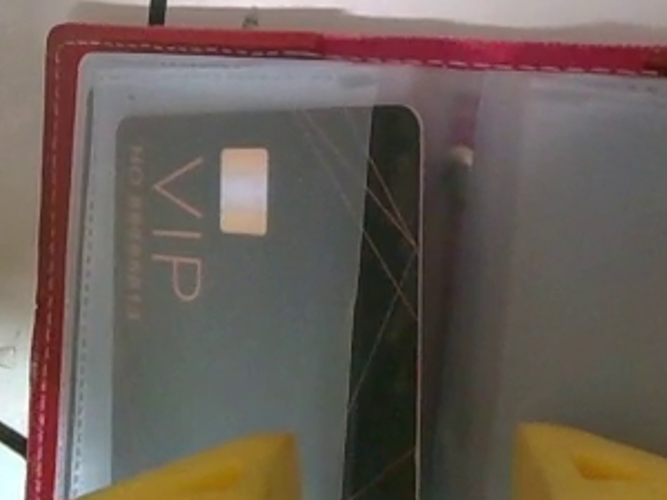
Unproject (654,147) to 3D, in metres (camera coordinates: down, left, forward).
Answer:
(-0.010, -0.032, 0.086)

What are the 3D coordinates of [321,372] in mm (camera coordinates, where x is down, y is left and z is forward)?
(15, 1, 111)

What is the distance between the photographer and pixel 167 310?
0.13 m

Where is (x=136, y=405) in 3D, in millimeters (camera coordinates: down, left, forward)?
(23, 29, 136)

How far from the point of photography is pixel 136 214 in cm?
13.3

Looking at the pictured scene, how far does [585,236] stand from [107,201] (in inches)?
3.04

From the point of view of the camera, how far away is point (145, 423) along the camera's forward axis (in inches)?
5.32

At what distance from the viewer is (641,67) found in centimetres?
8.8

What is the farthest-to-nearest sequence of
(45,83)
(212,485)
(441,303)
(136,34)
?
(45,83) > (136,34) > (441,303) > (212,485)

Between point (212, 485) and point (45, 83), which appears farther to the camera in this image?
point (45, 83)

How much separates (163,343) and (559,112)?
0.224ft

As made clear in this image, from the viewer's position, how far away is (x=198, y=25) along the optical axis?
0.13m

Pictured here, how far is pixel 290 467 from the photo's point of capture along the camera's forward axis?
9.1cm

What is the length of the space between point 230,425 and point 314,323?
0.071 feet

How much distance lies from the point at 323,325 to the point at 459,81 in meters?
0.03

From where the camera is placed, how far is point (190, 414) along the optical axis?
128mm

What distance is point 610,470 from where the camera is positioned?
81mm

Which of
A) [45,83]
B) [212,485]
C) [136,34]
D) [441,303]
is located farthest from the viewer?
[45,83]

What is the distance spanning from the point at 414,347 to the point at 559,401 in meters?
0.02

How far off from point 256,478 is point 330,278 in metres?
0.03

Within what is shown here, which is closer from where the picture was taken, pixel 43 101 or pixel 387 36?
pixel 387 36

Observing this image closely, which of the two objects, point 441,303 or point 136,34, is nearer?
point 441,303

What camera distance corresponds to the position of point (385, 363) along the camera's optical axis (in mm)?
105
